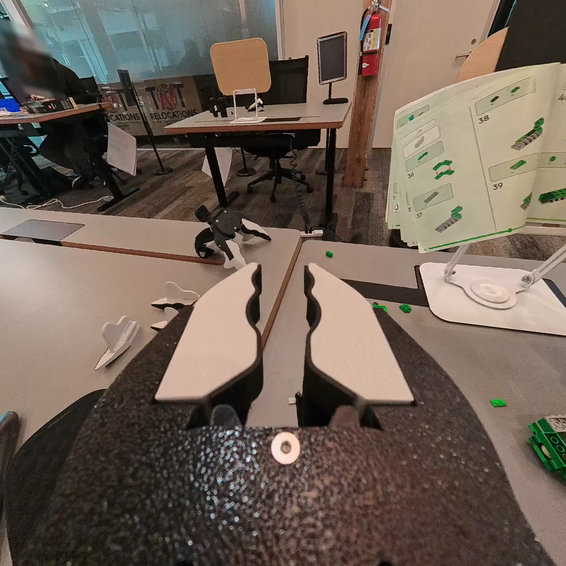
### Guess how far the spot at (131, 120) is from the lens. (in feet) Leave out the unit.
13.2

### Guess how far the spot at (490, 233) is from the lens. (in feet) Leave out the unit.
1.0

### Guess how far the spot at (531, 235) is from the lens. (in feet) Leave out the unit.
5.5

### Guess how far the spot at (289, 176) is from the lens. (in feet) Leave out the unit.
8.1

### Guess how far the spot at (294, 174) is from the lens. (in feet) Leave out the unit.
8.4

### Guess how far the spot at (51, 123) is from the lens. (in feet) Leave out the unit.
6.9

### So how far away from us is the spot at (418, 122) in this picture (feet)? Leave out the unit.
1.1

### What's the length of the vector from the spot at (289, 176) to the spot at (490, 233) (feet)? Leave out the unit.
7.9

